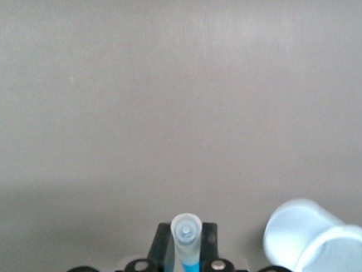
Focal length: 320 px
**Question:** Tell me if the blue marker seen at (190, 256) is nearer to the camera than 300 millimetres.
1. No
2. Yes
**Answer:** 2. Yes

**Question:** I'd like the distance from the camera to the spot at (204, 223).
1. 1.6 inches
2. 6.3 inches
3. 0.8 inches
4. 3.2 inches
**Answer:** 2. 6.3 inches

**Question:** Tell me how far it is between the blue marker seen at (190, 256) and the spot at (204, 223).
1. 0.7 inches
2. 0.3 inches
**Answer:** 1. 0.7 inches

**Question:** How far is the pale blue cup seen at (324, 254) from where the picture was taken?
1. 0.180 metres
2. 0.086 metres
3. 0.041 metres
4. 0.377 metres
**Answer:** 4. 0.377 metres

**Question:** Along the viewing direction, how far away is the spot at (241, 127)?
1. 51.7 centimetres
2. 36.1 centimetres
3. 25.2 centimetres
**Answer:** 2. 36.1 centimetres

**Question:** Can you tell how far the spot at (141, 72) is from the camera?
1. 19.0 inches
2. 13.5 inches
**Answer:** 2. 13.5 inches

